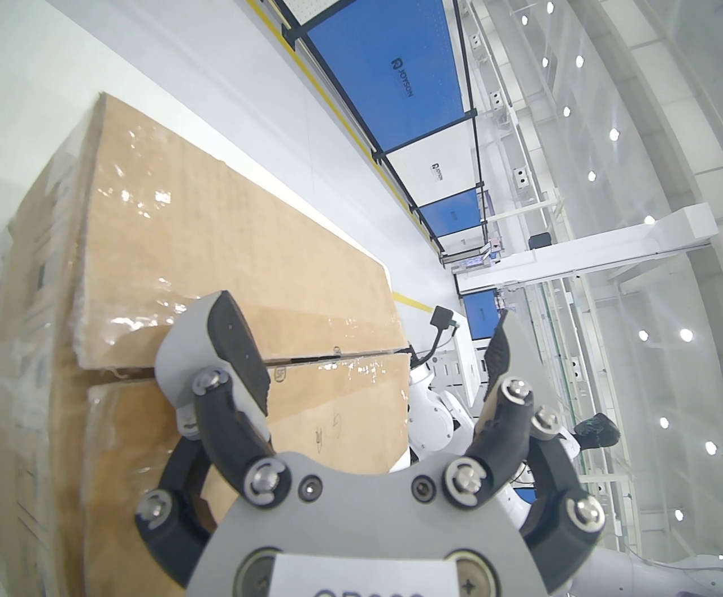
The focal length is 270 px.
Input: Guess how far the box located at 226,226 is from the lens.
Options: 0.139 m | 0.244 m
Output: 0.139 m
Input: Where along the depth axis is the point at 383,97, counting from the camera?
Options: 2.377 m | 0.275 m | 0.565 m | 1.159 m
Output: 2.377 m
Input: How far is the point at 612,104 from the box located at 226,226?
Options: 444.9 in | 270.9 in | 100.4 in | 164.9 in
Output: 270.9 in
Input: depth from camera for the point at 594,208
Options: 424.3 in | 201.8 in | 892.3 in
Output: 201.8 in
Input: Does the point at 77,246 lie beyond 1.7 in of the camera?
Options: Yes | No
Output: Yes
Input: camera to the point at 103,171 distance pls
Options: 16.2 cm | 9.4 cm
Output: 9.4 cm
